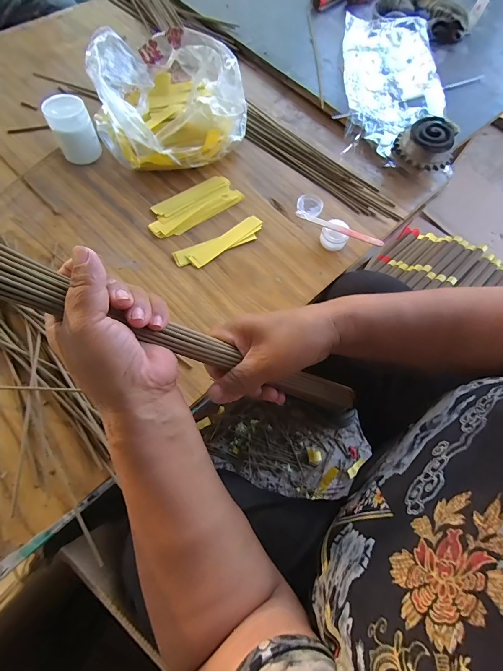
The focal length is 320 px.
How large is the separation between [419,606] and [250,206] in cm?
45.2

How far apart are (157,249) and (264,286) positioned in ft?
0.498

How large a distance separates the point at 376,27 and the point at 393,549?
2.698 ft

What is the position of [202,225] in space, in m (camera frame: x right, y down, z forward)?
(-0.069, -0.153, 0.441)

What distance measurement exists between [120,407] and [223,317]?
209mm

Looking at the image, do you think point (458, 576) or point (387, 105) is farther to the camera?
point (387, 105)

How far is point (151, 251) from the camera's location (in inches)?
16.62

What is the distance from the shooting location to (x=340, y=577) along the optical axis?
7.86 inches

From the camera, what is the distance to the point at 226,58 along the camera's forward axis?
0.455 meters

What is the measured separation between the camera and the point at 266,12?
65.3 centimetres

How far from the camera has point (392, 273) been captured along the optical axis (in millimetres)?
864

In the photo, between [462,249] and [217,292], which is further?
[462,249]

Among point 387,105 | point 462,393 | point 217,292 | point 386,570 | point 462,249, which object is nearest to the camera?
point 386,570

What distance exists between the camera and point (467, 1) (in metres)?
0.725

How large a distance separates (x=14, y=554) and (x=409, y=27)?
0.963 m

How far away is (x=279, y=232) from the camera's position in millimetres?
451

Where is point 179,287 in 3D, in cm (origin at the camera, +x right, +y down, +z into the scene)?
(-9.3, -6.2, 40.5)

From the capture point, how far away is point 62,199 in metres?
0.444

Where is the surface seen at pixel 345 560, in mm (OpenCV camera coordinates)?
(60, 145, 204)

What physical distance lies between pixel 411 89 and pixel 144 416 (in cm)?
67.0

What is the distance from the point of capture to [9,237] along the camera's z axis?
1.343 ft

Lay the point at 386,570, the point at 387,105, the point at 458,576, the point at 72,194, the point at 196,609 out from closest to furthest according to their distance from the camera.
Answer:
the point at 458,576, the point at 386,570, the point at 196,609, the point at 72,194, the point at 387,105

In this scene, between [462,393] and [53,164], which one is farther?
[53,164]
